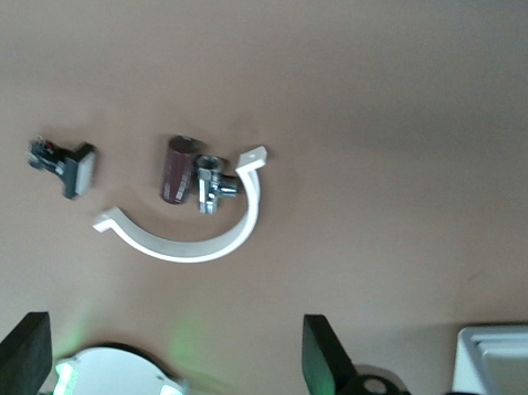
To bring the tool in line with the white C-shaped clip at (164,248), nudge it left.
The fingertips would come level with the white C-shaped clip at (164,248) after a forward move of thirty centimetres.
